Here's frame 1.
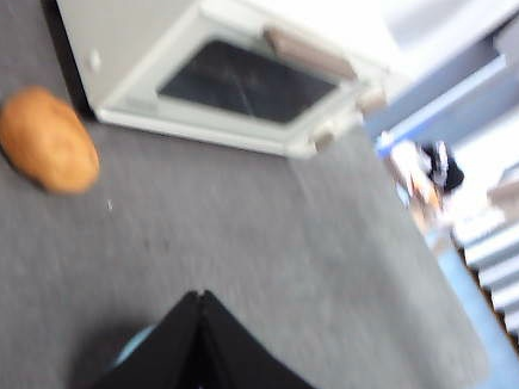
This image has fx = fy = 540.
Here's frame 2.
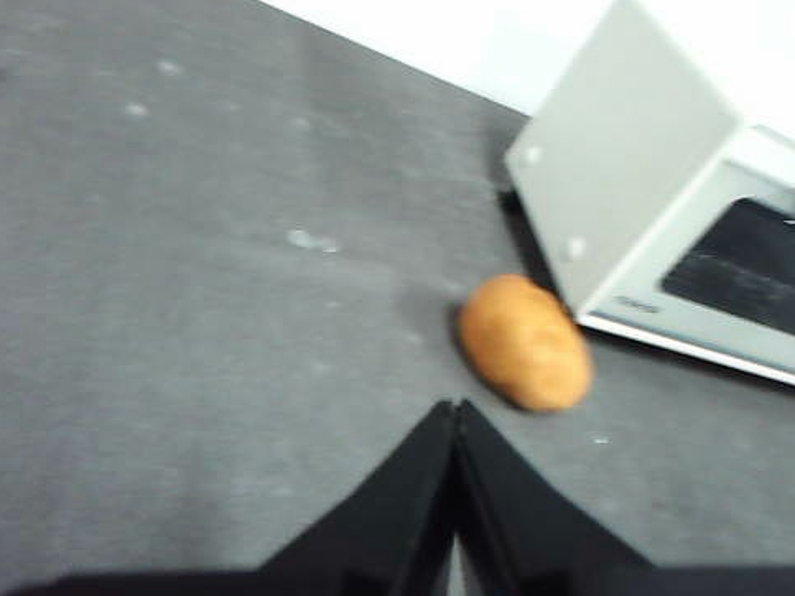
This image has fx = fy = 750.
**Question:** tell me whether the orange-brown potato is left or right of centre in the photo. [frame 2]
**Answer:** right

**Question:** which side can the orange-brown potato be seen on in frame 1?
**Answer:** left

